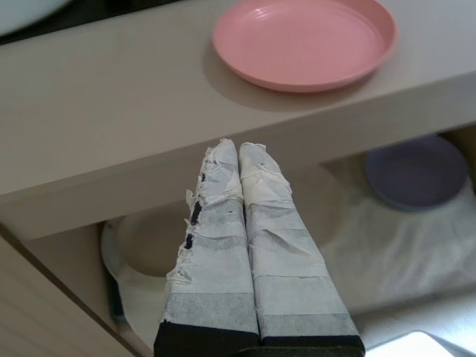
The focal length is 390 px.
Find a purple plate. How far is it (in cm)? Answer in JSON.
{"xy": [415, 170], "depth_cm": 80.6}
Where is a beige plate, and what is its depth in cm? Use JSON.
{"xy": [148, 240], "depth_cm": 80.1}
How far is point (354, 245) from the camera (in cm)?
76.2
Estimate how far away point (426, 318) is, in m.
1.086
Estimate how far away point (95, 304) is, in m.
0.662
